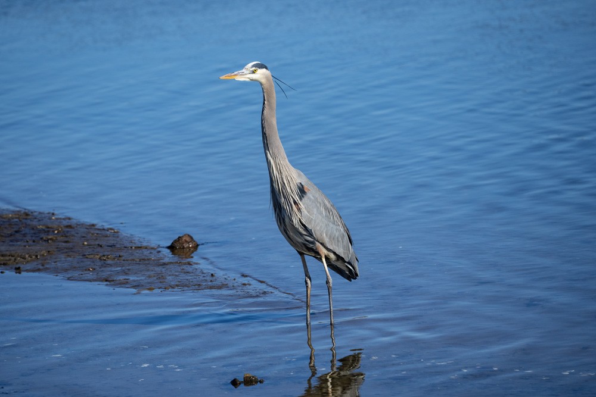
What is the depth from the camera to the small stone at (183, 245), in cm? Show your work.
Opposite edges: (173, 254), (191, 235)
True size across the line of sight ≈ 29.1 cm
Size in the image = √((191 − 173)² + (254 − 235)²) = 26 px
Focal length ≈ 1550 px
Distance from the camera = focal length × true size ÷ size in the image = 1550 × 29.1 ÷ 26 = 1734.8 cm
